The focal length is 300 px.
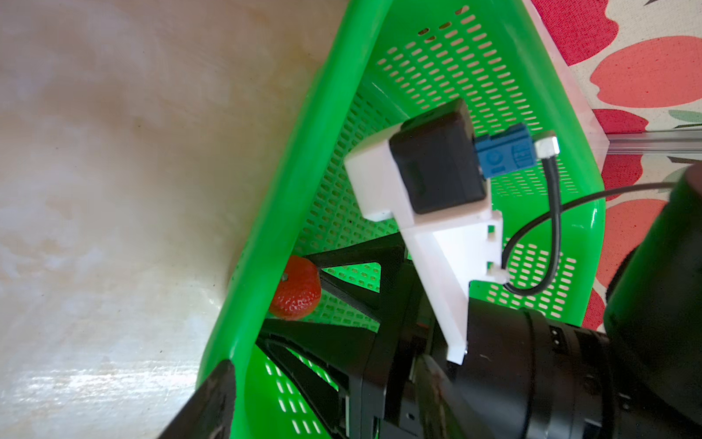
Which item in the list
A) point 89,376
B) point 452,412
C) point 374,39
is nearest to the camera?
point 452,412

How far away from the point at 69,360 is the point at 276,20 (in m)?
0.215

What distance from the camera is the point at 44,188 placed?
0.409ft

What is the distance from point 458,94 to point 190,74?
0.599ft

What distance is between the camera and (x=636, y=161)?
66.2cm

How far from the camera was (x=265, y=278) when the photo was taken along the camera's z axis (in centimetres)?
10.8

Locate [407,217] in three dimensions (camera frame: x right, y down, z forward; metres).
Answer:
(0.018, -0.001, 0.098)

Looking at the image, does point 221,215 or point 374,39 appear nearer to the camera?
point 374,39

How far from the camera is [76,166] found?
0.131 m

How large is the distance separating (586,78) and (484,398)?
1.978 feet

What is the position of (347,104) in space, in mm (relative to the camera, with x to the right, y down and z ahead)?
(-2, -44, 117)

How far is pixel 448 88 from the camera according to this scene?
0.720 ft

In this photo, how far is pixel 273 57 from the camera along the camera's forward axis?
0.600ft

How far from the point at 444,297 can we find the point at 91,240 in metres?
0.169

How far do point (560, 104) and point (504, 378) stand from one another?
7.40 inches

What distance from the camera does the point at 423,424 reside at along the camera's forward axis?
3.65 inches

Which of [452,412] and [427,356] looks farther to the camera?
[427,356]

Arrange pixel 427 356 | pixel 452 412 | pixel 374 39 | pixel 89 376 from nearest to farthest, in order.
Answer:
pixel 452 412 → pixel 427 356 → pixel 374 39 → pixel 89 376

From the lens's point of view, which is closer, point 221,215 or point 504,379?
point 504,379

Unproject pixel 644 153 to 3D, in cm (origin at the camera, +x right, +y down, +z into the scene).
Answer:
(58.7, -12.7, 65.4)

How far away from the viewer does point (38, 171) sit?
4.81 inches

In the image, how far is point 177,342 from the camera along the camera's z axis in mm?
176

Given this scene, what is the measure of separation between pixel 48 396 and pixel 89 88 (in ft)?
0.484
